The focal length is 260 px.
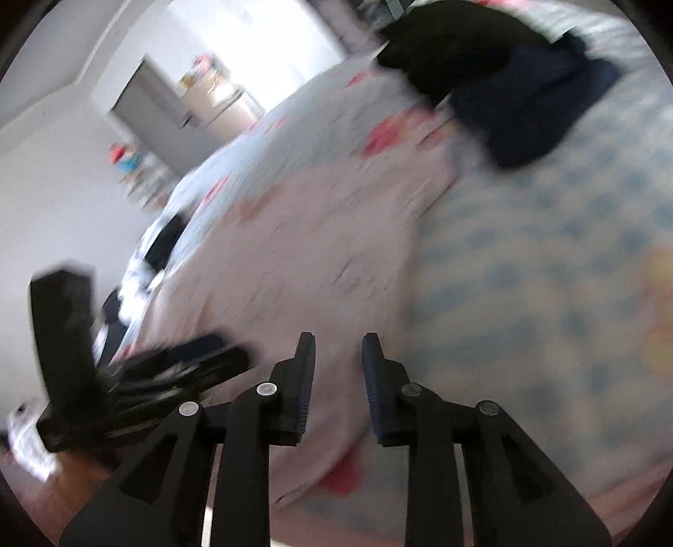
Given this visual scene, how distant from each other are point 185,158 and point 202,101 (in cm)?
100.0

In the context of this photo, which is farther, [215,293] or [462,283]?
[215,293]

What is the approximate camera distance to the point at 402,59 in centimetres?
25.6

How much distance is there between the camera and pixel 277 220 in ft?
0.96

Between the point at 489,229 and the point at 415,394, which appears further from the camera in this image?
the point at 489,229

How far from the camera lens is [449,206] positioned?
15.5 cm

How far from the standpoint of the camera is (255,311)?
211mm

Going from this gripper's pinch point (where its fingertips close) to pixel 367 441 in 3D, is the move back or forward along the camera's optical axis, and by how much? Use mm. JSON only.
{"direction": "back", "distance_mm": 25}

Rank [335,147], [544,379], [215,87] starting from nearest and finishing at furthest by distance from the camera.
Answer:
[544,379]
[335,147]
[215,87]

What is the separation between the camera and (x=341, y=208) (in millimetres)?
227

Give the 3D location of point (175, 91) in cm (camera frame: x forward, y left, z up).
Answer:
(173.6, 159.4, 185.6)

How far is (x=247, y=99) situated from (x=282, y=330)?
84.24 inches

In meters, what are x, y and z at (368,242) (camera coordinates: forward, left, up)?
(0.177, -0.023, 0.023)

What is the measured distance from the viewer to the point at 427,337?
0.12 meters

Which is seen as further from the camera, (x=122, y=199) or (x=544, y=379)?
(x=122, y=199)

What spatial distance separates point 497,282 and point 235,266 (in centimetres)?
26.3

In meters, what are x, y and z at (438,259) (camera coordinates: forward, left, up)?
(0.136, -0.058, 0.009)

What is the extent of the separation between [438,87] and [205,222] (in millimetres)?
546

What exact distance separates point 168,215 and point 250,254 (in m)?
0.63

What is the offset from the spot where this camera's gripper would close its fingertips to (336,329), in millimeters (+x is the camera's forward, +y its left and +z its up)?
(21, 0, 5)

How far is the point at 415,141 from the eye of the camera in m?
0.23

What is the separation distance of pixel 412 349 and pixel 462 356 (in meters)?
0.03

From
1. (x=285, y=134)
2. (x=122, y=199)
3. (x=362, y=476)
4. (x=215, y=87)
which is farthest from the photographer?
(x=122, y=199)

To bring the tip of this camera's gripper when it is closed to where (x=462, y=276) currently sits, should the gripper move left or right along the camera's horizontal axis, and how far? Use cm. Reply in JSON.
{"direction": "right", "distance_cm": 6.5}

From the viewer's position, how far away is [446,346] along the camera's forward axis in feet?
0.35

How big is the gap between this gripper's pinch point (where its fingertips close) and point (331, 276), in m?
0.06

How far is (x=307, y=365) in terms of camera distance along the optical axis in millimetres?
96
